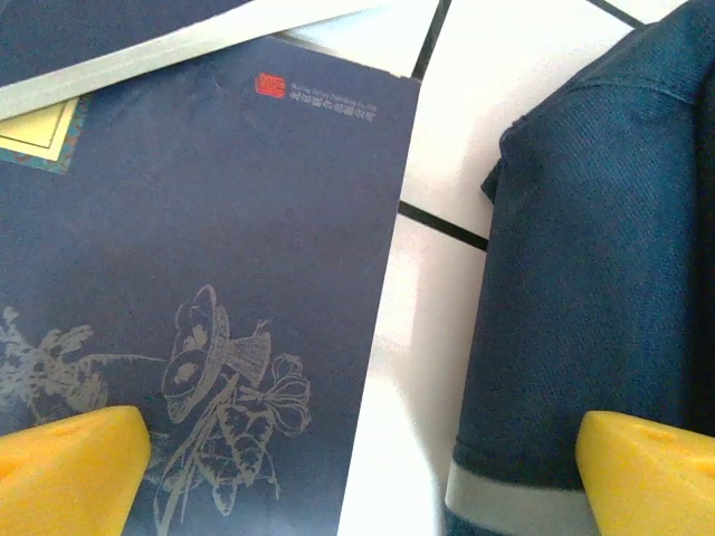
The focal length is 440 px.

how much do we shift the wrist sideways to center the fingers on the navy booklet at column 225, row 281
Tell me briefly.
Just about 3.4 centimetres left.
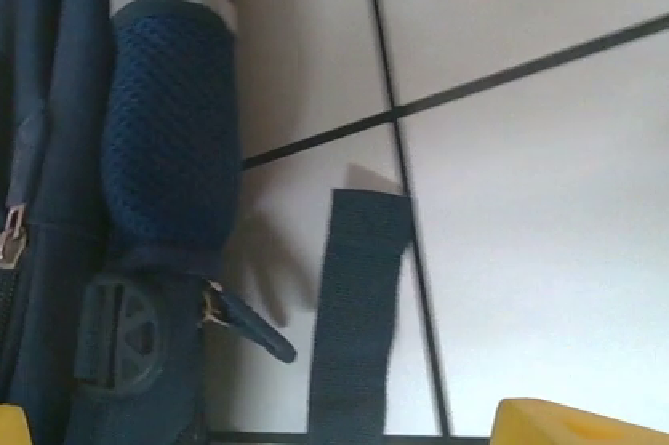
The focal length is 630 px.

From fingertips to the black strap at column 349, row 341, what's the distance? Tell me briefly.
About 10.9 centimetres.
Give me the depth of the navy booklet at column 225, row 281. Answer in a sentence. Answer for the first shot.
It's roughly 10.9 centimetres from the lens.
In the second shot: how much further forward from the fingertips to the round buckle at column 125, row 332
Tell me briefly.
7.5 centimetres or so.
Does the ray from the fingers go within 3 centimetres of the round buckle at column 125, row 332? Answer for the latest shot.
no
